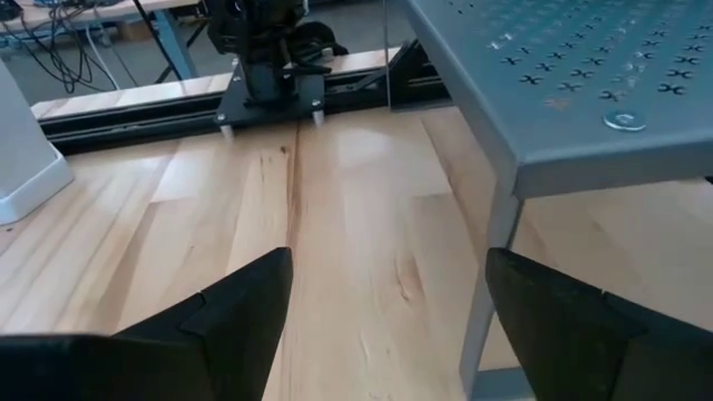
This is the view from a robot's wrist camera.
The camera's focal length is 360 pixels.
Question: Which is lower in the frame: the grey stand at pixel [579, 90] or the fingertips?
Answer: The fingertips.

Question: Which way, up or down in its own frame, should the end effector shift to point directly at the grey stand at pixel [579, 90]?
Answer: Up.

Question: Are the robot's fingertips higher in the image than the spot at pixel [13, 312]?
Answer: Yes.

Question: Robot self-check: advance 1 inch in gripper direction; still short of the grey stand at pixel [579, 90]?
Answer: No.

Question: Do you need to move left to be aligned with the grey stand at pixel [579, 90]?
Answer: No.

